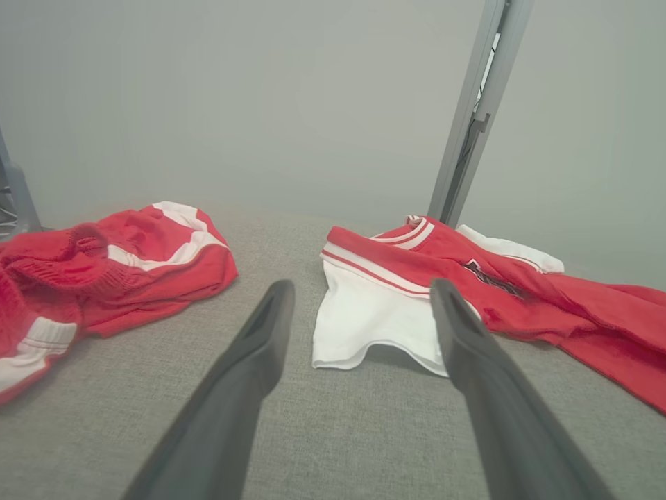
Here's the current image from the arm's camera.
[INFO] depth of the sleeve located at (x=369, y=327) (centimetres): 24.7
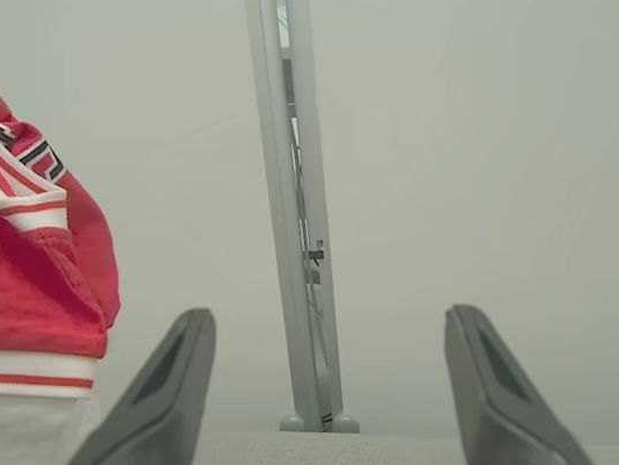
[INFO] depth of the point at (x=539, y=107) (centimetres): 67.8
